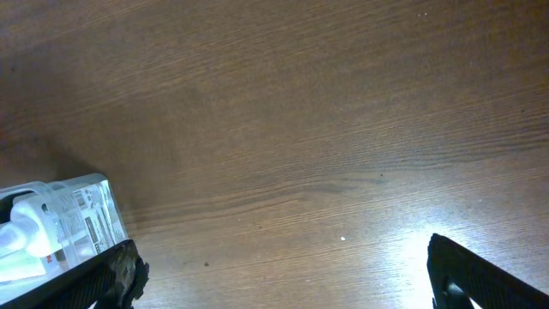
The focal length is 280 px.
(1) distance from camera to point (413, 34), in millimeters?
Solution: The depth is 301mm.
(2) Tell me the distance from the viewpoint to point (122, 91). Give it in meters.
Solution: Roughly 0.351m from the viewpoint.
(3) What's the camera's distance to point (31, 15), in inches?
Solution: Roughly 13.8in from the viewpoint.
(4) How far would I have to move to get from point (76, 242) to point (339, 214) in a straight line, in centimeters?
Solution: I get 29.6cm.
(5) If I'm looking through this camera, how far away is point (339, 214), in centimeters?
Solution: The depth is 34.0cm.
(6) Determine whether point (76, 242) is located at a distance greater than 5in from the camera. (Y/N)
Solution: Y
